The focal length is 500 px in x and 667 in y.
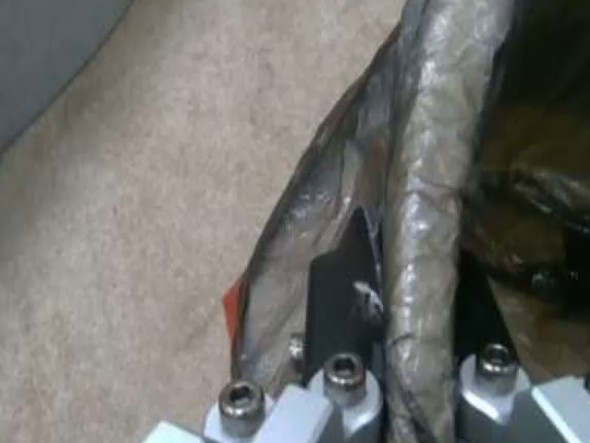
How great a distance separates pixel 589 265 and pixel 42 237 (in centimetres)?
48.0

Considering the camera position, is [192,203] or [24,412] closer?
[24,412]

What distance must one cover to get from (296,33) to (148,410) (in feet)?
1.248

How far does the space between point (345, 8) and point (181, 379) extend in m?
0.407

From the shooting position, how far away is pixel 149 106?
583 millimetres

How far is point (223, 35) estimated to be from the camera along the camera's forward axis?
2.077 ft

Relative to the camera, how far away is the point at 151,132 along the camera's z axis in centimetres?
56.6

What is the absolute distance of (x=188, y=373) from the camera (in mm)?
446

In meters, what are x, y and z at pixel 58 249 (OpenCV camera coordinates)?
(-0.233, 0.021, 0.504)

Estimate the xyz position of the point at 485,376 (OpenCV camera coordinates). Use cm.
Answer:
(3.8, 2.3, 9.6)

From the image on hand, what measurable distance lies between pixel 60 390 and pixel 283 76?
34.5 centimetres

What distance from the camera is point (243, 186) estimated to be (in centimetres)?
53.2

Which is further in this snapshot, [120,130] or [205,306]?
[120,130]

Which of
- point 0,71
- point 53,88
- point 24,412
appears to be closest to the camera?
point 24,412

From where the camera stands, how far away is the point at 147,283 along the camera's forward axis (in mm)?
486

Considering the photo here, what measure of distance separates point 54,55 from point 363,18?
0.363 m

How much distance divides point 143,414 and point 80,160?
23.3 centimetres

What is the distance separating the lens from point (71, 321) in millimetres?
471

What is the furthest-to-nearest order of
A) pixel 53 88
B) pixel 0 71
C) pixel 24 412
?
pixel 53 88
pixel 0 71
pixel 24 412

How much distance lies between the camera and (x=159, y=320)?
0.469m

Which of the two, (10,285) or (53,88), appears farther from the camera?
(53,88)

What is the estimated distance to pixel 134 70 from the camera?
0.608 m

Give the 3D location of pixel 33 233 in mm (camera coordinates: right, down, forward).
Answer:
(-261, 9, 513)
